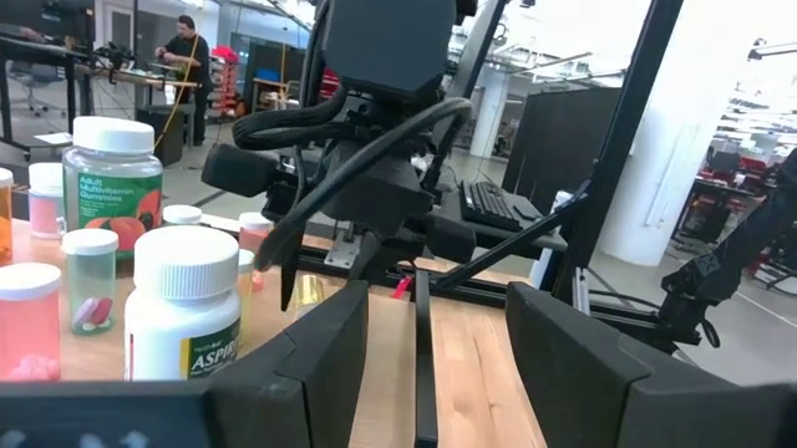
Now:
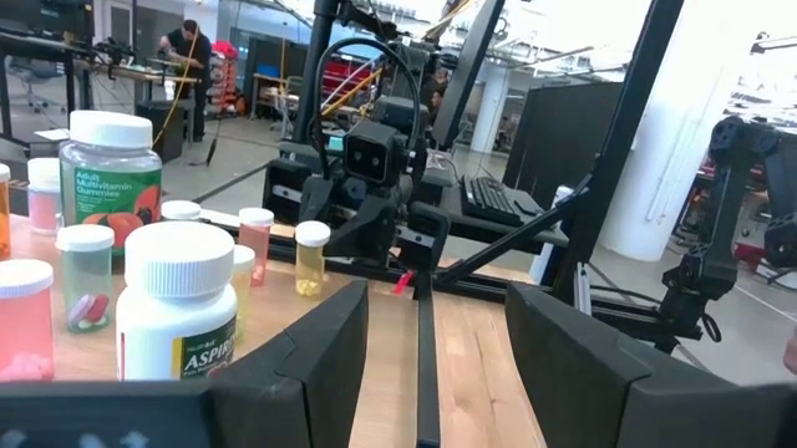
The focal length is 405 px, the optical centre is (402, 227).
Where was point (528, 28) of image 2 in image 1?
[527, 33]
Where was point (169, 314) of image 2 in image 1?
[178, 315]
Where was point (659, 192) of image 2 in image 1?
[658, 197]
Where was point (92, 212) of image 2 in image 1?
[95, 216]
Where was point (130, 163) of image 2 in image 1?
[132, 168]
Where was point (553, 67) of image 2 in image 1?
[552, 73]
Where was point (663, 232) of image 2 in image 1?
[662, 236]
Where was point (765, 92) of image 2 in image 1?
[763, 98]
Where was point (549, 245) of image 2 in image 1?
[548, 250]
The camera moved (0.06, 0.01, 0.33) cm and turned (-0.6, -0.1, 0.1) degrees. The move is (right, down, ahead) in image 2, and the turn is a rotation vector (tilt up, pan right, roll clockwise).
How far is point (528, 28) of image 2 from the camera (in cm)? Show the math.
Match in image 1: (527, 33)
Lens distortion: small
With the camera's turn undone = (527, 33) rotated by (0.6, 0.1, -0.1) degrees = (528, 27)
Shift in y = 27 - 28 = -1 px, too small to triangulate
Depth by eye ≈ 468.2 cm
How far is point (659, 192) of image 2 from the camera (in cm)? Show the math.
Match in image 1: (658, 197)
Lens distortion: small
With the camera's turn undone = (658, 197) rotated by (0.6, 0.1, -0.1) degrees = (659, 192)
Shift in x = 659 - 659 = 0 px, too small to triangulate
Depth by eye ≈ 378.3 cm
